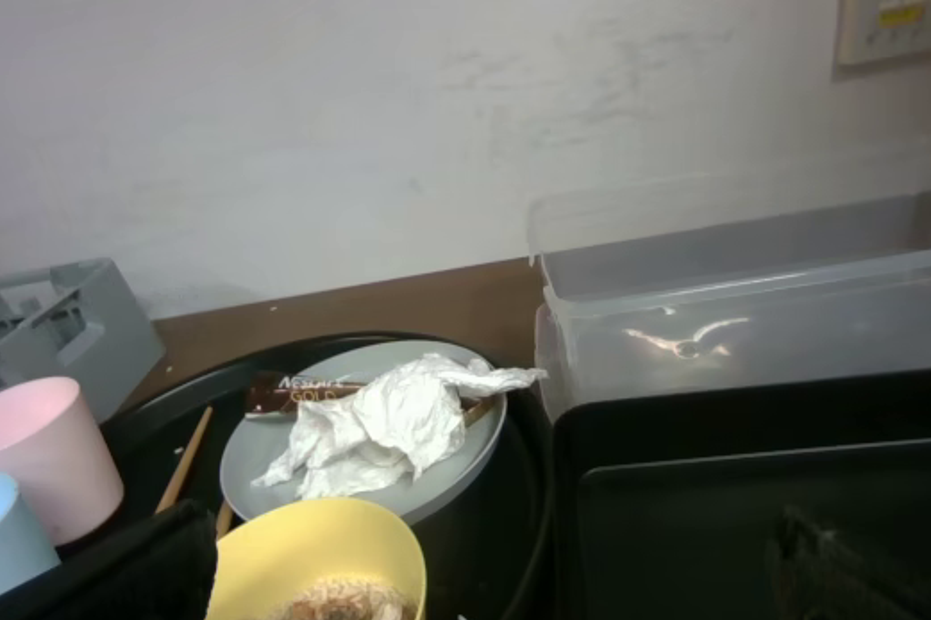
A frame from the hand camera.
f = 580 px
> Would nudging the pink cup a little to the right in the camera's view make the gap between the pink cup and the gripper smaller or larger?
smaller
> With a left-right mirroring error, which side of the gripper would the pink cup show up on in the camera image, right or left?
right
